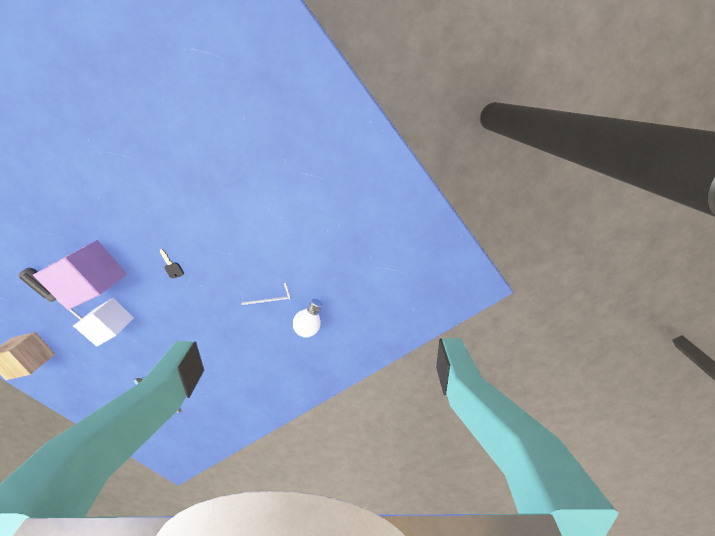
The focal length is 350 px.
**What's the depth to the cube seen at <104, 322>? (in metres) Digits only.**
0.487

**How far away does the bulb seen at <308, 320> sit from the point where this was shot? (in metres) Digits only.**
0.479

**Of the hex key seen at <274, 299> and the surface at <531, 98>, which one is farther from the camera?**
surface at <531, 98>

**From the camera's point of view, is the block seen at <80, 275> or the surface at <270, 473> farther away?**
surface at <270, 473>

